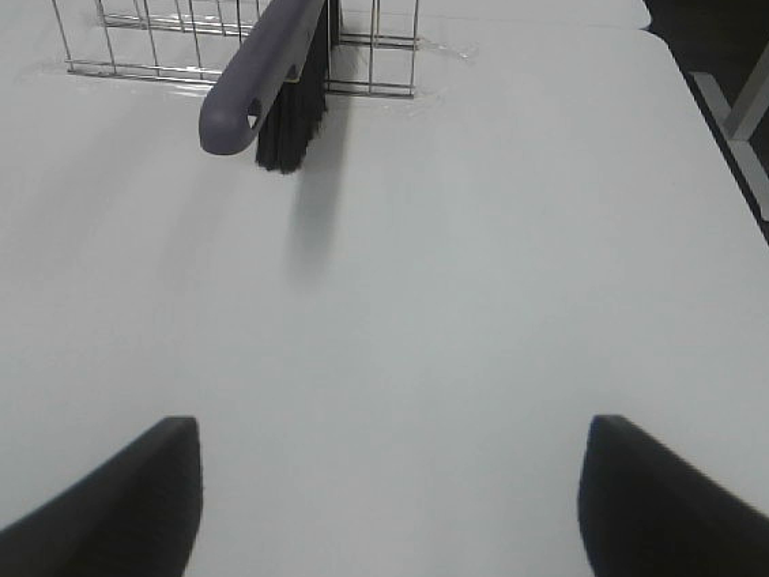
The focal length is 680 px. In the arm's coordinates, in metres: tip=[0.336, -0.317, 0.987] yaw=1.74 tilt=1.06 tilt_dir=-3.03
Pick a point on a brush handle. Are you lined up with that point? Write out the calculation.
Brush handle: pixel (236, 108)
Where the gripper would land if lowered straight down: below the image
Error right in the image ≈ -0.065 m
Error up in the image ≈ 0.247 m
Image right, in the arm's axes = (cos(yaw), sin(yaw)) = (cos(1.74), sin(1.74)) = (-0.168, 0.986)
Image up, in the arm's axes = (-sin(yaw), cos(yaw)) = (-0.986, -0.168)
Move = error right × image right + error up × image up = -0.065 × (-0.168, 0.986) + 0.247 × (-0.986, -0.168) = (-0.233, -0.106) m
Goal = tip + move = (0.336, -0.317) + (-0.233, -0.106) = (0.103, -0.423) m
Distance to move = √((-0.233)² + (-0.106)²) = 0.256 m
Lined up (within 0.02 m)? 0.256 ≥ 0.02, so no
